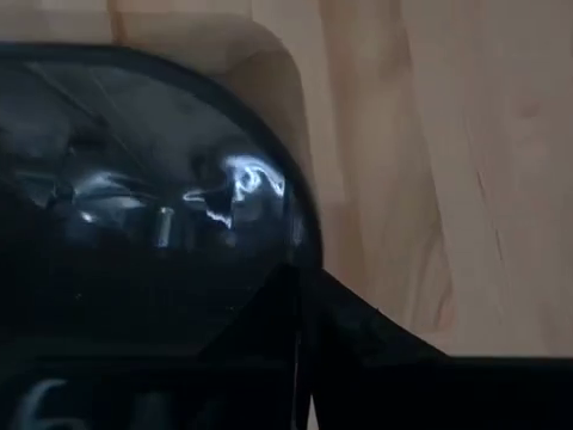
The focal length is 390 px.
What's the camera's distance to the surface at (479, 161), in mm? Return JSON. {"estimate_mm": 226}
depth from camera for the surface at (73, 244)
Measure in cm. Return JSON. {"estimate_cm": 21.2}
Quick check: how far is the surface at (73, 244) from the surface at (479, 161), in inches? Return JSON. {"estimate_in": 9.3}
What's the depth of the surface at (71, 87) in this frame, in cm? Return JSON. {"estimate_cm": 21.4}
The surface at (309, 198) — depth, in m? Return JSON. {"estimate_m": 0.217}
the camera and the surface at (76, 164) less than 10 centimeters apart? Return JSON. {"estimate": false}
